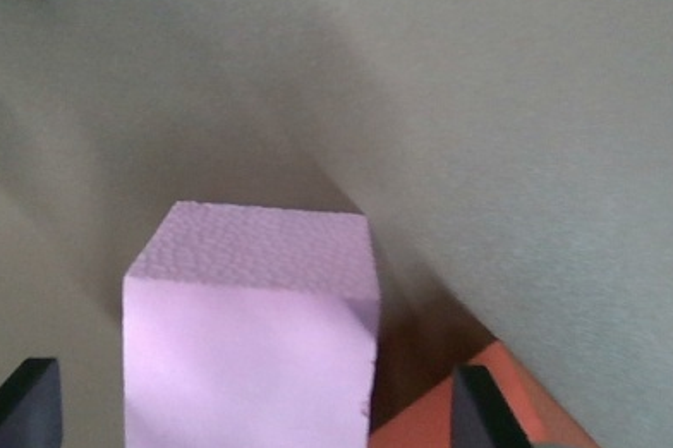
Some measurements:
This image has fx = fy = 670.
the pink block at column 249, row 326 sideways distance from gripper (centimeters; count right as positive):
-0.1
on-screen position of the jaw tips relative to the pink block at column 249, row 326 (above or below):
below
